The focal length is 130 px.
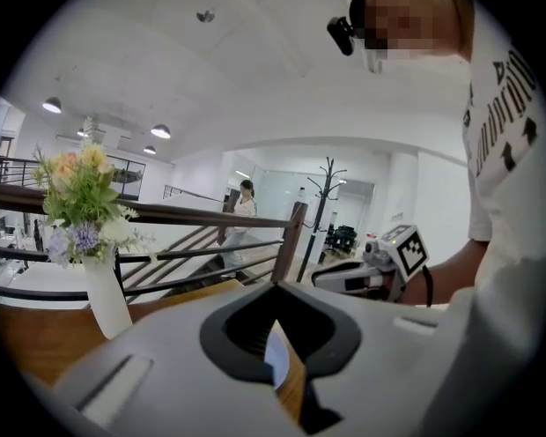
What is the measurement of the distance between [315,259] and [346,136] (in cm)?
281.2

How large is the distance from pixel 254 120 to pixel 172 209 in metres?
2.38

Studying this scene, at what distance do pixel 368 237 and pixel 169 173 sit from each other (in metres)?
7.42

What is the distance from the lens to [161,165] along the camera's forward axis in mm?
4603

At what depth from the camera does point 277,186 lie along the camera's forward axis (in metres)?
3.97

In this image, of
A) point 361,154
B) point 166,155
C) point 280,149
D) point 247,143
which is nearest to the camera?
point 247,143

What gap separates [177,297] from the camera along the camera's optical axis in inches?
14.61

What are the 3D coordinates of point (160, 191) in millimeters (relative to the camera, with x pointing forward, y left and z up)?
(4792, 4964, 1196)

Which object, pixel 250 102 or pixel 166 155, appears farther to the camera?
pixel 166 155

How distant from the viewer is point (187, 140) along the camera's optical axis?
11.869 feet

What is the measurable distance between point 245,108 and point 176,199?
7.313 feet

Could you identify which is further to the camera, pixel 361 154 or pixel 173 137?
pixel 173 137

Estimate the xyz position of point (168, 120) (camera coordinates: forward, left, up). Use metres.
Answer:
(2.961, 3.283, 3.110)

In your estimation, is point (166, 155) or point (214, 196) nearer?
point (214, 196)

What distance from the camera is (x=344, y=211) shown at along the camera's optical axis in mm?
4731

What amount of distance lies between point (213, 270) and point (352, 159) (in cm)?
388.8

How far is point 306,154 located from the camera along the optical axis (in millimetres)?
3417

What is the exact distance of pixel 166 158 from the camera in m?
4.54

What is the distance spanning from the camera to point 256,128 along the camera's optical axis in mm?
2056

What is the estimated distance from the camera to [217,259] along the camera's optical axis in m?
2.30

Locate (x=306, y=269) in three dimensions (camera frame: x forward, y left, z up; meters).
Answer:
(2.822, -0.760, -1.136)

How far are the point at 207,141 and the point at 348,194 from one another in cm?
497.4

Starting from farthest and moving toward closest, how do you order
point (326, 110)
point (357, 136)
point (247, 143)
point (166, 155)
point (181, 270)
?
point (166, 155), point (247, 143), point (181, 270), point (326, 110), point (357, 136)
